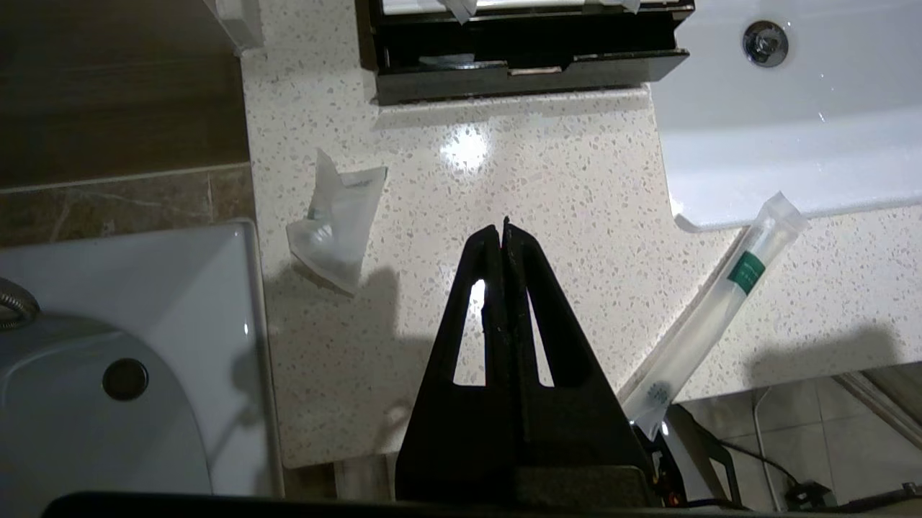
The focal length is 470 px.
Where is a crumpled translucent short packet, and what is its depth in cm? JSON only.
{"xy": [338, 219], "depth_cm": 31.3}
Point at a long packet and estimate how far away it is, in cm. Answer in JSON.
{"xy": [709, 310], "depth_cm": 34.8}
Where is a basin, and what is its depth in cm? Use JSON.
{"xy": [792, 137], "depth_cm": 53.6}
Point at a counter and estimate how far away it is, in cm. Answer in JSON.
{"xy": [562, 188], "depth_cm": 36.0}
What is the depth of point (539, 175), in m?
0.359
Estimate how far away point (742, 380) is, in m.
0.363
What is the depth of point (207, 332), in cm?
54.5
